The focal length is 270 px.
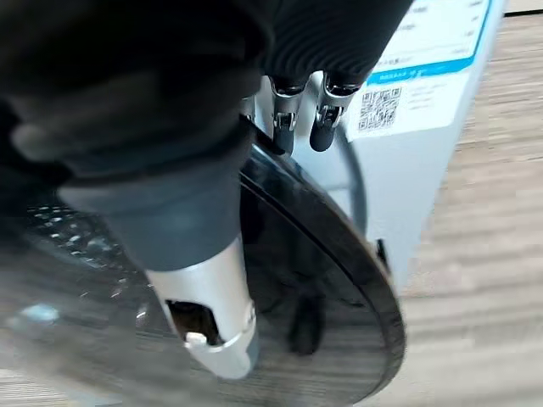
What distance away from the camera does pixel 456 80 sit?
16.4cm

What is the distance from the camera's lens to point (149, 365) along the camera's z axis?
0.21m

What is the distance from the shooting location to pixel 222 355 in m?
0.08

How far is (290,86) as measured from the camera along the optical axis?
0.14 metres

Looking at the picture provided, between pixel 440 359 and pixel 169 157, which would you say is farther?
pixel 440 359

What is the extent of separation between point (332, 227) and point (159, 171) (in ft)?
0.24

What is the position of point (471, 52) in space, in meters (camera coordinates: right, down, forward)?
(0.123, -0.095, 0.153)

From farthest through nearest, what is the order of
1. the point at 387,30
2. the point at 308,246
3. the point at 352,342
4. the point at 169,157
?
1. the point at 352,342
2. the point at 308,246
3. the point at 387,30
4. the point at 169,157

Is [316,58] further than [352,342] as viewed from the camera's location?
No

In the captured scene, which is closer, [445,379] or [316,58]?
[316,58]

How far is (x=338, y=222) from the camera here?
105mm

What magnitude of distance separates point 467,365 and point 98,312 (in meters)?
0.64

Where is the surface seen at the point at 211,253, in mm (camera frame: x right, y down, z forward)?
(-11, 9, 64)

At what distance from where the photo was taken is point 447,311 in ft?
1.86

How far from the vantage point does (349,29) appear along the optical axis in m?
0.07

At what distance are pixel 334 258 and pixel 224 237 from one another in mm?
63

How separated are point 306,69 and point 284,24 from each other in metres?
0.02

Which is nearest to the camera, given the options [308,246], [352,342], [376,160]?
[308,246]

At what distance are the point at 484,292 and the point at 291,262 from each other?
0.67m

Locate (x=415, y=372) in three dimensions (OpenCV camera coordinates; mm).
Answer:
(302, 299, 515)

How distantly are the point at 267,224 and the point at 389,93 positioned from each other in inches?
5.04

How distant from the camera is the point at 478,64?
0.16m

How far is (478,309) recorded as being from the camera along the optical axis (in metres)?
0.56
